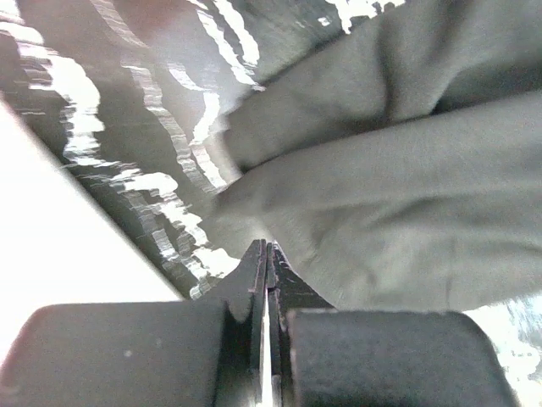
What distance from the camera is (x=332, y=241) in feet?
0.578

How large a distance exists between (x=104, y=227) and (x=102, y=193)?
0.024m

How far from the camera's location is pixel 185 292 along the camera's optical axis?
0.271m

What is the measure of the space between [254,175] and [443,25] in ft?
0.320

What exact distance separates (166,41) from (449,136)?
133 millimetres

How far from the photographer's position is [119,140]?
7.77 inches

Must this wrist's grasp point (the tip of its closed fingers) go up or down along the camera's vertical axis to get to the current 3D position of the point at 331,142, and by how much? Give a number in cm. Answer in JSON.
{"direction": "up", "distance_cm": 4.7}

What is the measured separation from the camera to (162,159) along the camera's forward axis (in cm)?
19.8

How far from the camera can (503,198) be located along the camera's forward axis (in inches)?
5.39

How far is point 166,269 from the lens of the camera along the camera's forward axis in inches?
10.17

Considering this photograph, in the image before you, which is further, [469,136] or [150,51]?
[150,51]

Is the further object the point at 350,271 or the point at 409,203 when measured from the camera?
the point at 350,271

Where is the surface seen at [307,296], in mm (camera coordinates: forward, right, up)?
(85, 9, -23)

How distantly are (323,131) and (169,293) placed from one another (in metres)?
0.185

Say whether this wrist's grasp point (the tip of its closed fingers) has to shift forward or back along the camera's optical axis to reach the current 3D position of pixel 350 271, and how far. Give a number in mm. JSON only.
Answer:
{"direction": "forward", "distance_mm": 34}

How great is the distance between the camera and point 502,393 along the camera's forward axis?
1.12 inches

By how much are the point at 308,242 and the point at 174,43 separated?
0.399 ft

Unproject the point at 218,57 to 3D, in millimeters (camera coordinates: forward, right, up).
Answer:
(155, -25, 71)

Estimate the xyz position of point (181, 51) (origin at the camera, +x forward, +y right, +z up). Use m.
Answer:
(0.158, -0.044, 0.075)

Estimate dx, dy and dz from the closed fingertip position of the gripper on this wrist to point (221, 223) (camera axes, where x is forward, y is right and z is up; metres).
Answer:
(0.068, -0.031, 0.008)

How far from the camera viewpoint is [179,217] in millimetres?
223

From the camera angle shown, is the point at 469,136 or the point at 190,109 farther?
the point at 190,109

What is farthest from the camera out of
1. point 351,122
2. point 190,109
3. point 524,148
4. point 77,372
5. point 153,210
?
point 153,210

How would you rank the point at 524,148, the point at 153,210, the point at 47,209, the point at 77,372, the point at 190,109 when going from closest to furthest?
the point at 77,372 → the point at 524,148 → the point at 190,109 → the point at 47,209 → the point at 153,210

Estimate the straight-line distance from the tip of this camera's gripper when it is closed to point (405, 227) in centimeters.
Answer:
6.5

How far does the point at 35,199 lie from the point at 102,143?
5.0 centimetres

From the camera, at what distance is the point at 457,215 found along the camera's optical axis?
0.143m
